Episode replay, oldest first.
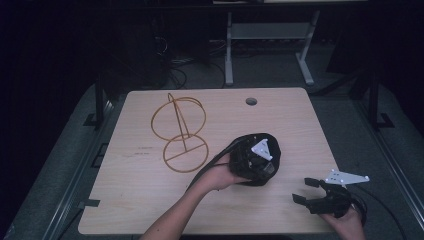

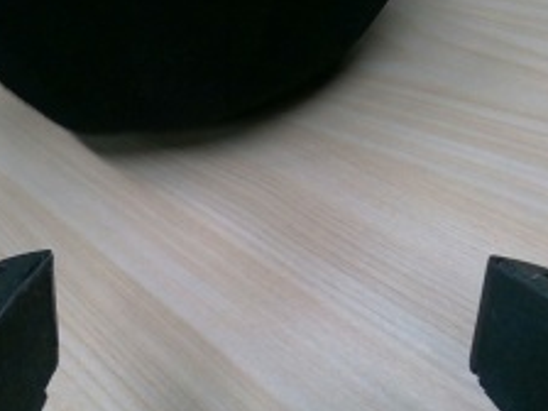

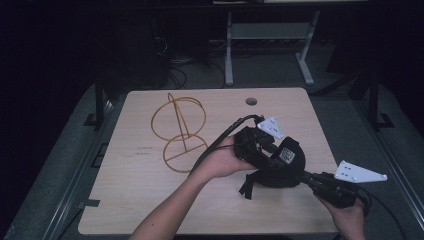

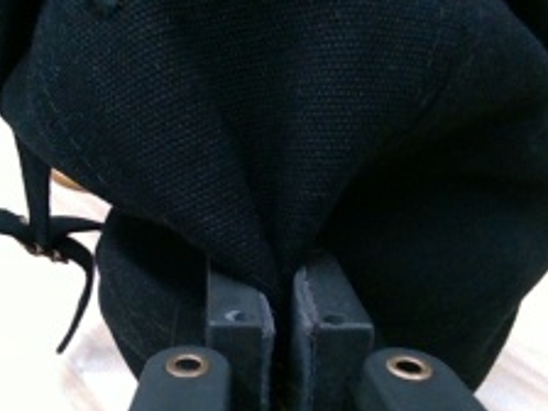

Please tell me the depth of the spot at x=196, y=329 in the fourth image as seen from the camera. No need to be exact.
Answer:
It's about 0.11 meters away.
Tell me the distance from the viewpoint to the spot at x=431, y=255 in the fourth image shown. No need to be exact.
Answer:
0.11 meters.
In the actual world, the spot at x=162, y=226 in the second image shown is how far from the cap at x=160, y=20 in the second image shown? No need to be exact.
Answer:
0.06 meters
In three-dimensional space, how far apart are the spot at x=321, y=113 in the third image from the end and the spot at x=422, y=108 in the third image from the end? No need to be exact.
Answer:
Around 0.03 meters.
